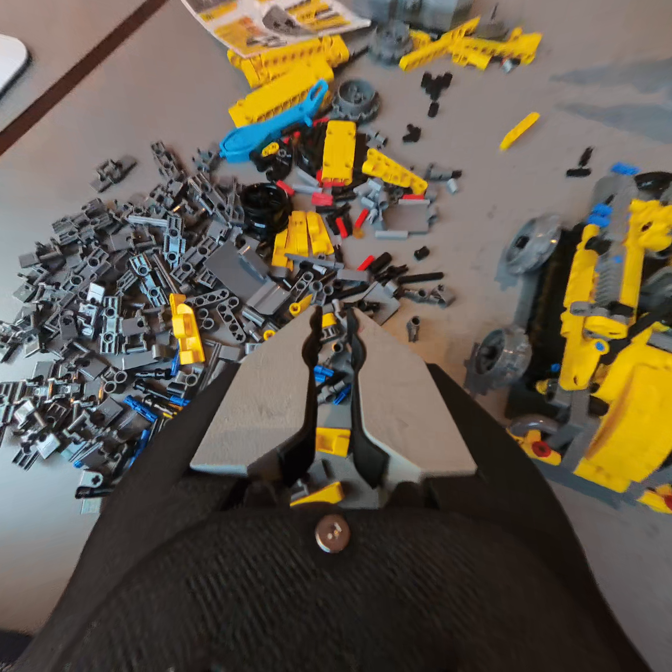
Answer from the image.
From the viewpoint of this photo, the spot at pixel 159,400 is 17.1 cm away.
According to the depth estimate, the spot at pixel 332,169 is 21.6 cm from the camera.
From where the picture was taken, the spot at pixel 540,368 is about 15.9 cm away.
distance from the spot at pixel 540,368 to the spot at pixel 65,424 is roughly 27.8 cm
